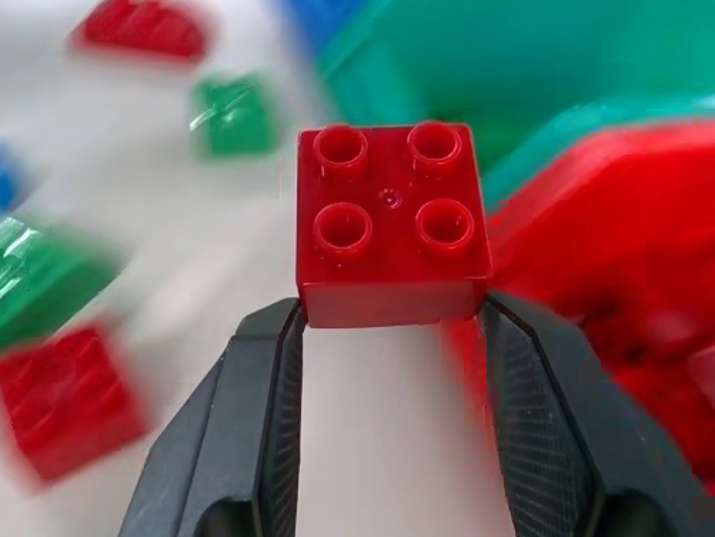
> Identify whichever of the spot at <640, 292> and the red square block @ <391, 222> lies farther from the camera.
spot at <640, 292>
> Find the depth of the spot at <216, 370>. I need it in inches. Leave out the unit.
2.9
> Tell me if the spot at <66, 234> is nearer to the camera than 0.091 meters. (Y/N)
N
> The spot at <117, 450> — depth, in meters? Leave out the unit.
0.154
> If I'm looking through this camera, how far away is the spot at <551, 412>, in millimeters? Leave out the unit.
67
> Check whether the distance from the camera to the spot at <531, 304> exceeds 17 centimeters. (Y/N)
N
